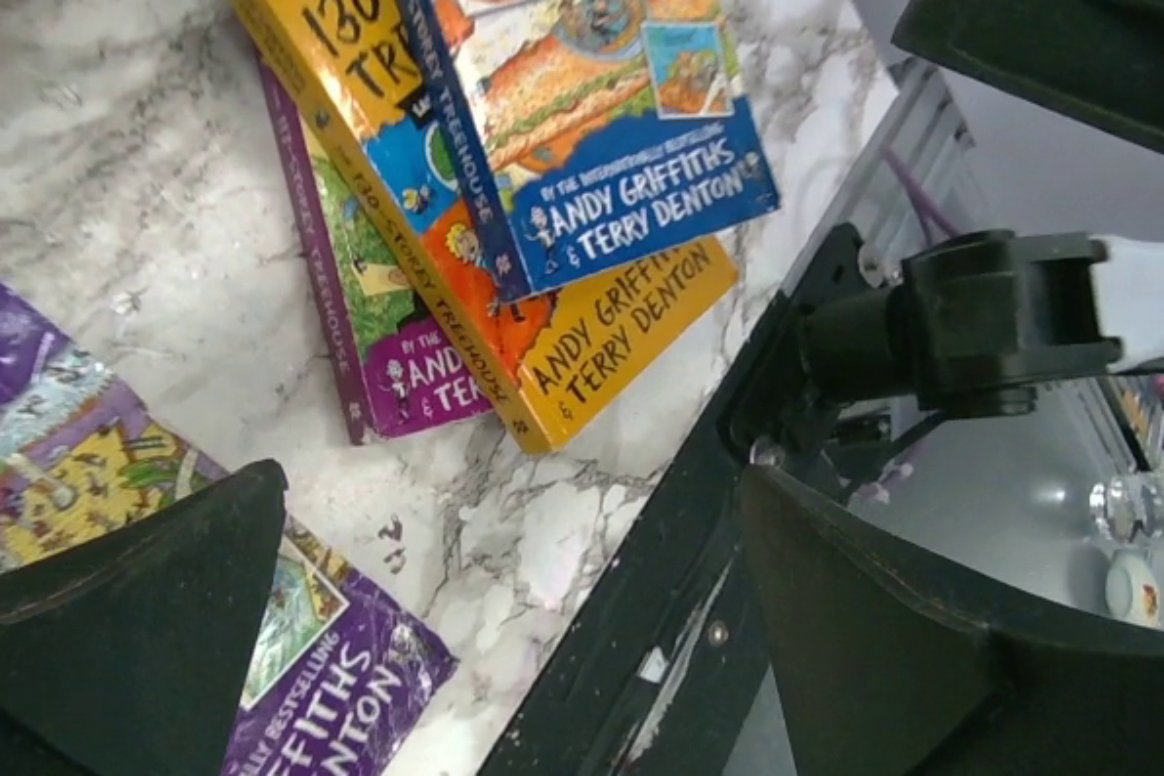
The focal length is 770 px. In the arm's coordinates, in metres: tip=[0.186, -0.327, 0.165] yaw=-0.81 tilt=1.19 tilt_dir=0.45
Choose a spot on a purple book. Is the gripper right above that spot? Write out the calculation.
Purple book: pixel (41, 454)
Where the gripper would land: (268, 511)
Gap right in the image ≈ -0.072 m
Gap up in the image ≈ 0.009 m
Image right, in the arm's axes = (cos(yaw), sin(yaw)) = (cos(-0.81), sin(-0.81)) = (0.689, -0.724)
Image up, in the arm's axes = (-sin(yaw), cos(yaw)) = (0.724, 0.689)
Move = gap right × image right + gap up × image up = -0.072 × (0.689, -0.724) + 0.009 × (0.724, 0.689) = (-0.043, 0.058) m
Target = tip + move = (0.186, -0.327) + (-0.043, 0.058) = (0.143, -0.269) m
Distance to move = √((-0.043)² + 0.058²) = 0.072 m
Lined up (within 0.02 m)? 0.072 ≥ 0.02, so no
